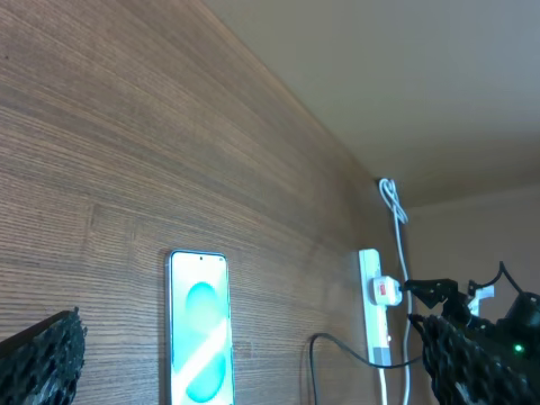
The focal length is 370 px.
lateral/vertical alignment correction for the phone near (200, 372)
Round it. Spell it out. Left five centimetres, down eighteen centimetres.
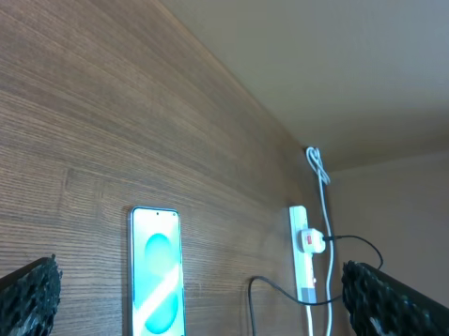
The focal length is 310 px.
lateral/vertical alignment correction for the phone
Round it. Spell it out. Left five centimetres, down fifteen centimetres.
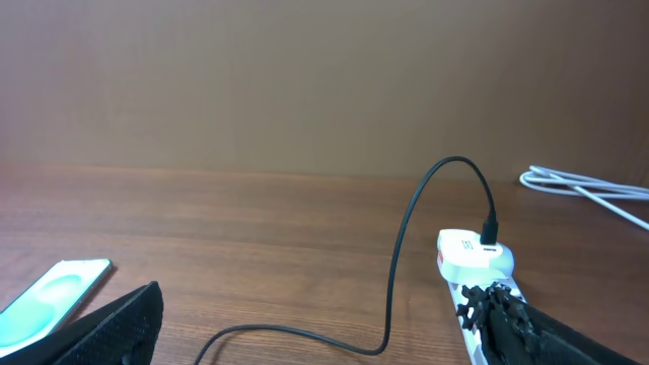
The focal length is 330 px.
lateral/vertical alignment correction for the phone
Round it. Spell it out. Left twenty-eight centimetres, down eighteen centimetres.
